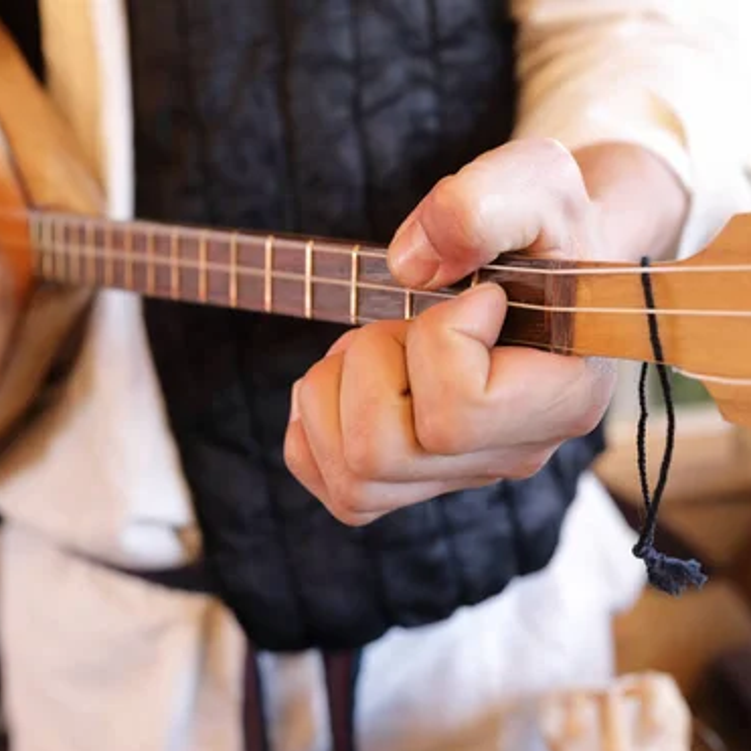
* **farther item, the black cord with tassel @ (x=646, y=537) vs the fretboard @ (x=262, y=274):** the fretboard
* **the fretboard @ (x=262, y=274) est. width:** 2.7 cm
* **max dimension of the black cord with tassel @ (x=646, y=537):** 9.1 cm
